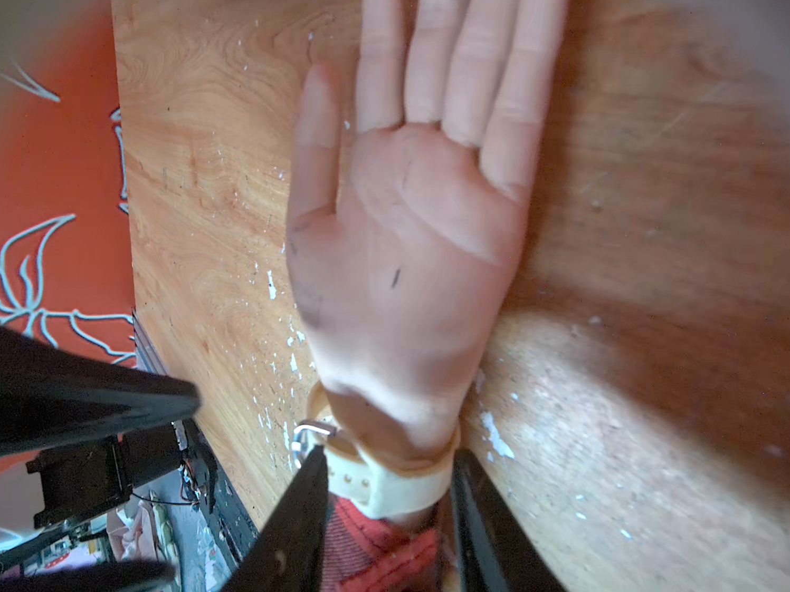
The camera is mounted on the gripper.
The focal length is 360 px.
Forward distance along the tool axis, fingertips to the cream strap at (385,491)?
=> The cream strap at (385,491): 7 mm.
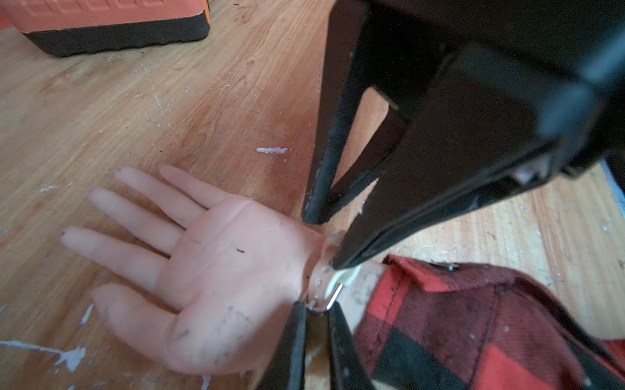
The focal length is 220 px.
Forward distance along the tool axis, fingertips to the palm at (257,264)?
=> The palm at (257,264): 23 mm.
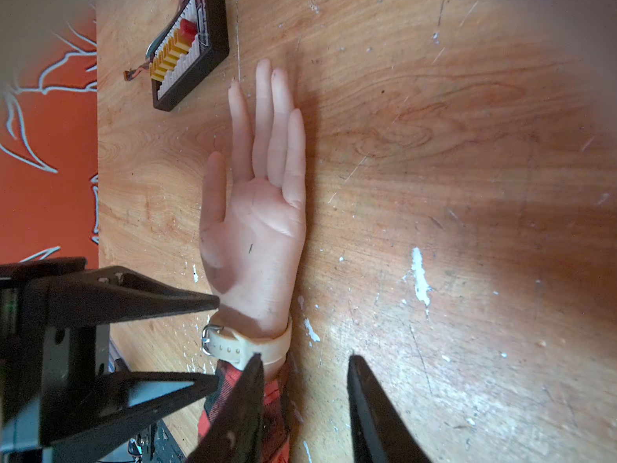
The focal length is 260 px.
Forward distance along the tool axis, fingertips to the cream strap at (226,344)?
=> The cream strap at (226,344): 62 mm.
